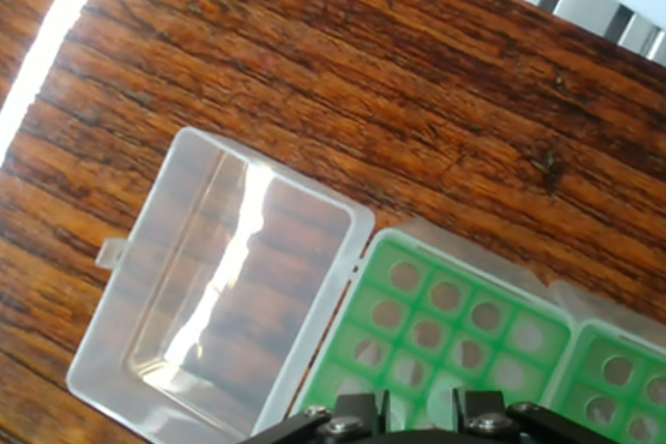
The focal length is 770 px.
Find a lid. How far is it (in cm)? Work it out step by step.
Position in the image: (231, 264)
Edge pixels: (145, 436), (274, 163)
Apparent span = √((274 - 145)² + (436 - 163)²) = 302 px
Real span ≈ 15.5 cm
Depth = focal length × real span / apparent span = 770 × 15.5 / 302 = 39.5 cm
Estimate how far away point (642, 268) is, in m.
0.426
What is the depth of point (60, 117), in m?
0.439
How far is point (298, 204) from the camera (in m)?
0.429
